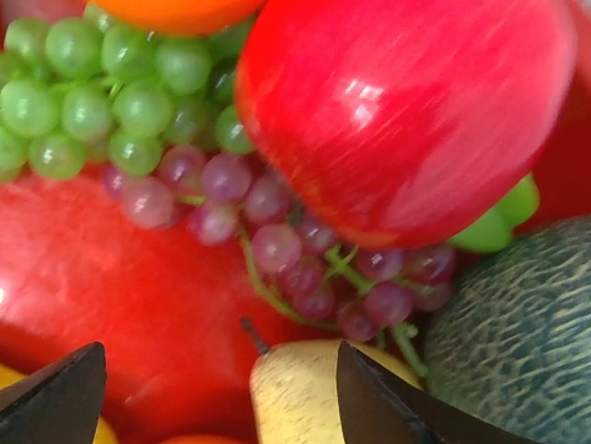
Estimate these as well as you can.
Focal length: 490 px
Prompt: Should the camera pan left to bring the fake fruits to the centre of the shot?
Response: no

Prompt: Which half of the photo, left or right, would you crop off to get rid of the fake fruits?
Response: right

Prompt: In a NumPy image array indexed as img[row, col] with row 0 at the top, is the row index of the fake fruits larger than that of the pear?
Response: no

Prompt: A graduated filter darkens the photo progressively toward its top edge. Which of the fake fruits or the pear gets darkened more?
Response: the fake fruits

